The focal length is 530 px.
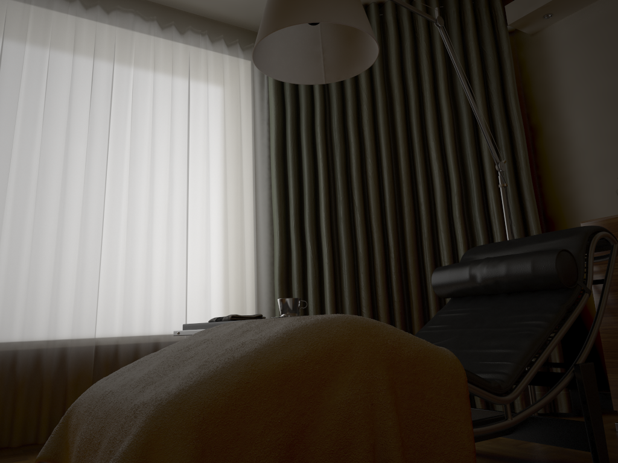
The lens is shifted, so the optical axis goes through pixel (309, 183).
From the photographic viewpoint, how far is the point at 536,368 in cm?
153

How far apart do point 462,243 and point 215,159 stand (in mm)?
1513

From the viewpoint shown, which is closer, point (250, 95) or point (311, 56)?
point (311, 56)

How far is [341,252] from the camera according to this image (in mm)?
3061

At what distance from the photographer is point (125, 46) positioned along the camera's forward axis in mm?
3023

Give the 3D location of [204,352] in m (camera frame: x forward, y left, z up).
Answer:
(1.23, 0.24, -0.39)

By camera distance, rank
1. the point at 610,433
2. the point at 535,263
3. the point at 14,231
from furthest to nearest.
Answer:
the point at 14,231, the point at 610,433, the point at 535,263

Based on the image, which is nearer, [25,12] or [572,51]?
[25,12]

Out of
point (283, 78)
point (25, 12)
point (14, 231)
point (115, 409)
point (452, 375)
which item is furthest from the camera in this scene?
point (25, 12)

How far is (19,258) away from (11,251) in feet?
0.15

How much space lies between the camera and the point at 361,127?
3.32 m

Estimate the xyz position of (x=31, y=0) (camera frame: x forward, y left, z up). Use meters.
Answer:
(2.81, 1.46, 0.97)

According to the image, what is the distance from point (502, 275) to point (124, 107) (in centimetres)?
214

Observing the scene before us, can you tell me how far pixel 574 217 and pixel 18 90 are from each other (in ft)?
9.85

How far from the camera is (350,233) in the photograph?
309 cm

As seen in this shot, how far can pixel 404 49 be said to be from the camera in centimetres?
333

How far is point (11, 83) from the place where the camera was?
2.64 metres

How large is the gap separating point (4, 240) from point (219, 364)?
1922 mm

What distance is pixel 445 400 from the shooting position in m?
1.27

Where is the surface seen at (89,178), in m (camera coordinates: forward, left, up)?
(2.74, 1.13, 0.03)

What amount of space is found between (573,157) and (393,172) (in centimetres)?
100

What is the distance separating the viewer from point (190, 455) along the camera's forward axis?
92 centimetres

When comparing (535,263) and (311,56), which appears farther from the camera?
(311,56)
